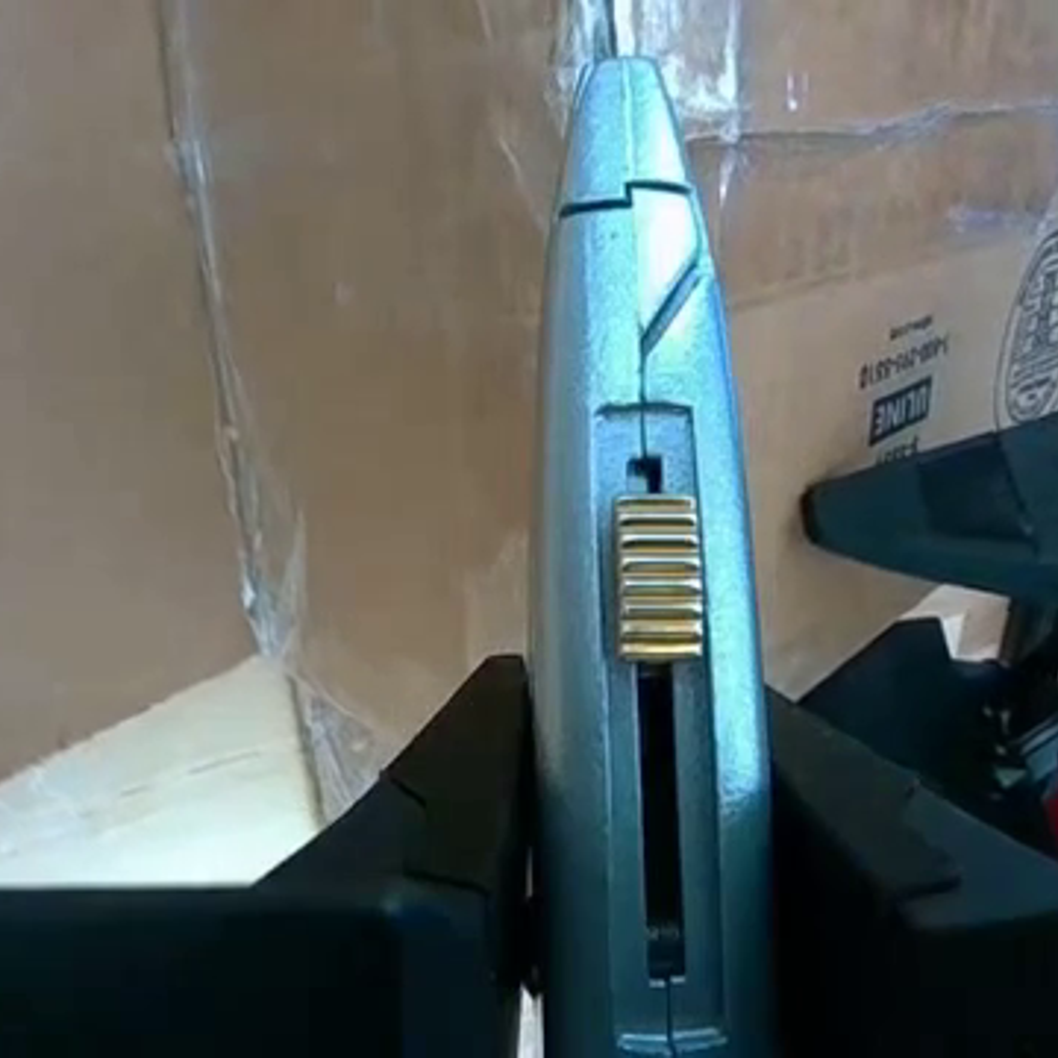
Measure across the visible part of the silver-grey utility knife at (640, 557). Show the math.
Physical span ≈ 1.8 cm
Opposite edges: (537, 562), (751, 553)
Span in the image = sqrt((751 - 537)^2 + (562 - 553)^2) = 214 px
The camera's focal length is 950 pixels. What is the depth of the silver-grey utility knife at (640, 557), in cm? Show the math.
Depth = focal length * physical span / span in the image = 950 * 1.8 / 214 = 8.0 cm
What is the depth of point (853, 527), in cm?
18.4
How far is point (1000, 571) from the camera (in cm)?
18.0
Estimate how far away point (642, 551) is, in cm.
7.8
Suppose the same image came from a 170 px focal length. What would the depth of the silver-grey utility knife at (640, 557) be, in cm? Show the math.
Depth = focal length * physical span / span in the image = 170 * 1.8 / 214 = 1.4 cm
